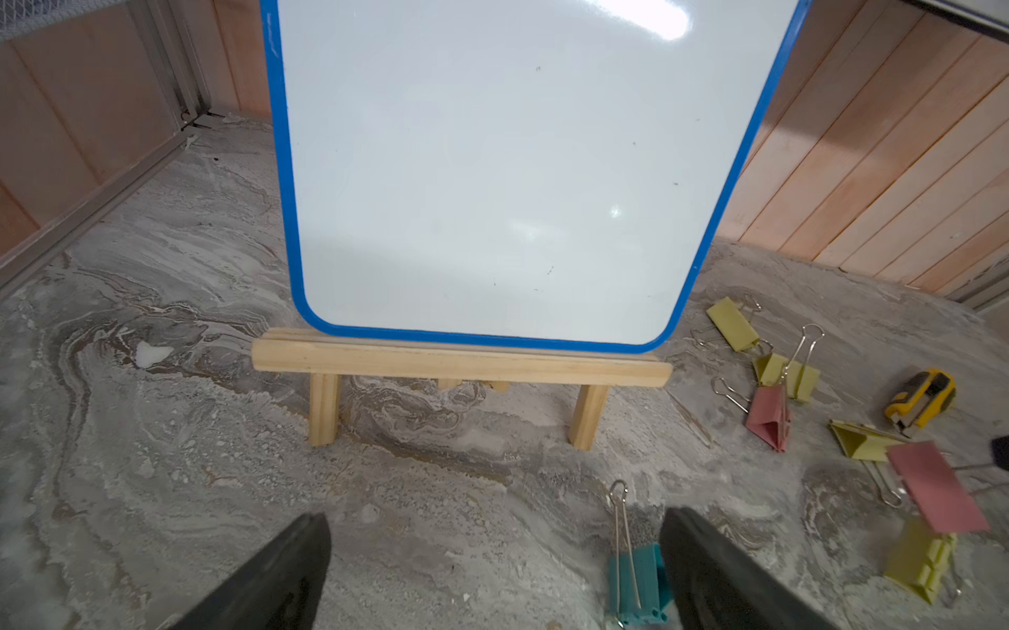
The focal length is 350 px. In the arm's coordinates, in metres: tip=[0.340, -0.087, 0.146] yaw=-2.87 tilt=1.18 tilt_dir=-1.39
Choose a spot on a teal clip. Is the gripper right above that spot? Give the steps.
Teal clip: at (635, 581)
Spot straight below the gripper: (442, 582)
Offset right in the image ≈ 0.099 m
Offset up in the image ≈ -0.002 m
Image right, in the arm's axes = (cos(yaw), sin(yaw)) = (cos(-2.87), sin(-2.87)) = (-0.963, -0.268)
Image up, in the arm's axes = (-sin(yaw), cos(yaw)) = (0.268, -0.963)
Move = offset right * image right + offset up * image up = 0.099 * (-0.963, -0.268) + (-0.002) * (0.268, -0.963) = (-0.096, -0.025) m
New position = tip + move = (0.340, -0.087) + (-0.096, -0.025) = (0.244, -0.112) m
Distance to move = sqrt((-0.096)^2 + (-0.025)^2) = 0.099 m
Lined up (within 0.02 m)? 0.099 >= 0.02, so no
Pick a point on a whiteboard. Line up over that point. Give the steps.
Whiteboard: at (507, 163)
Spot straight below the gripper: (442, 582)
Offset right in the image ≈ -0.002 m
Offset up in the image ≈ 0.125 m
Image right, in the arm's axes = (cos(yaw), sin(yaw)) = (cos(-2.87), sin(-2.87)) = (-0.963, -0.268)
Image up, in the arm's axes = (-sin(yaw), cos(yaw)) = (0.268, -0.963)
Move = offset right * image right + offset up * image up = -0.002 * (-0.963, -0.268) + 0.125 * (0.268, -0.963) = (0.035, -0.120) m
New position = tip + move = (0.340, -0.087) + (0.035, -0.120) = (0.375, -0.207) m
Distance to move = sqrt(0.035^2 + (-0.120)^2) = 0.125 m
Lined up before moving (within 0.02 m)? 0.125 >= 0.02, so no
